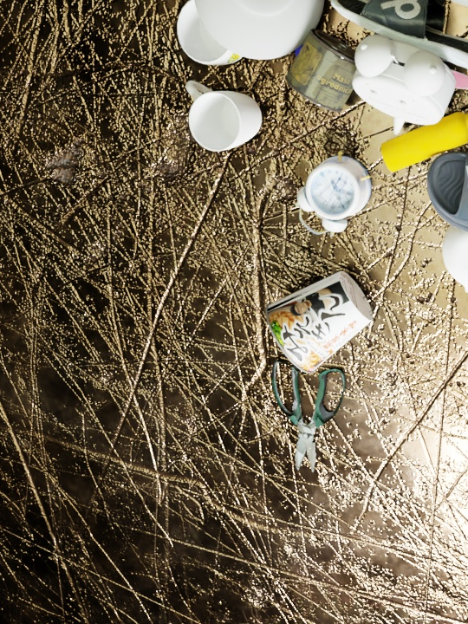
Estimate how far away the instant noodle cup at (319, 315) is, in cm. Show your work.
Edge pixels: (277, 344), (367, 298)
Real size ≈ 14.9 cm
Size in the image = √((367 - 277)² + (344 - 298)²) = 101 px
Focal length ≈ 800 px
Depth = focal length × real size / size in the image = 800 × 14.9 / 101 = 118.0 cm
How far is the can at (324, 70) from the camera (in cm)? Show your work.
Edge pixels: (291, 61), (352, 92)
Real size ≈ 9.2 cm
Size in the image = √((352 - 291)² + (92 - 61)²) = 68 px
Depth = focal length × real size / size in the image = 800 × 9.2 / 68 = 108.2 cm
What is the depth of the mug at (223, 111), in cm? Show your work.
Edge pixels: (188, 116), (262, 116)
Real size ≈ 10.6 cm
Size in the image = 262 - 188 = 74 px
Depth = focal length × real size / size in the image = 800 × 10.6 / 74 = 114.6 cm
